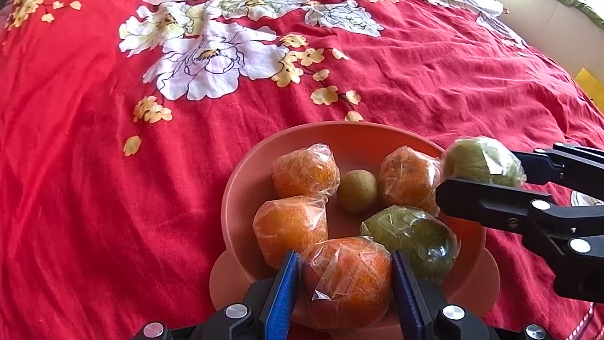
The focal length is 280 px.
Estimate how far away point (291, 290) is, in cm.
10.1
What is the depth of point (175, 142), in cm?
17.2
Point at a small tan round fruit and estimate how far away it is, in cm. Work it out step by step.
Position in the image: (357, 188)
Opposite edges: (357, 170), (357, 213)
Size in the image = 213 − 170 = 43 px
Physical size ≈ 2.6 cm
Distance from the camera = focal length × physical size ÷ size in the image = 280 × 2.6 ÷ 43 = 16.9 cm
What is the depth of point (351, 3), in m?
0.34
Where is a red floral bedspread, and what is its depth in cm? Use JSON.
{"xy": [119, 111], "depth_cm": 18.2}
